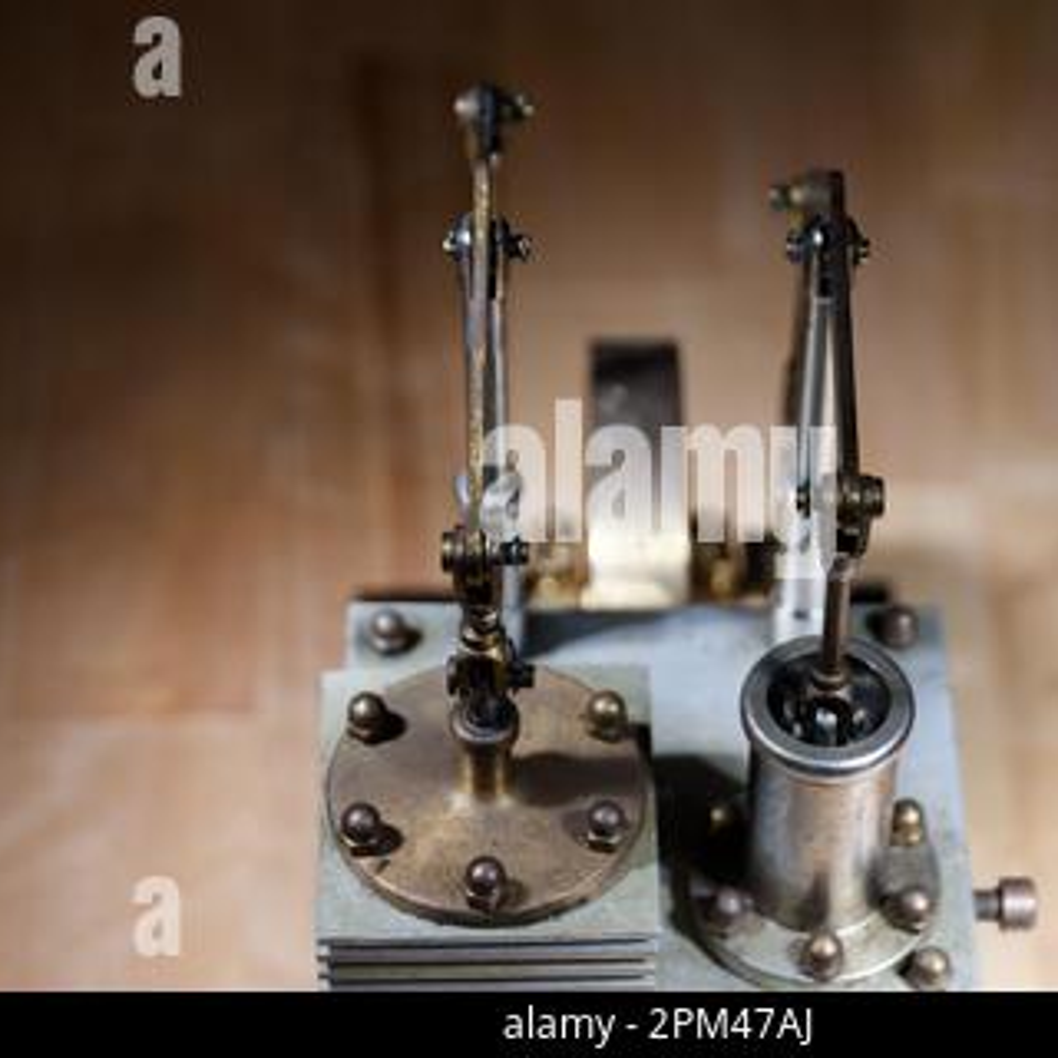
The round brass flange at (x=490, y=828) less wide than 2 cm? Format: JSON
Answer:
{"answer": false}
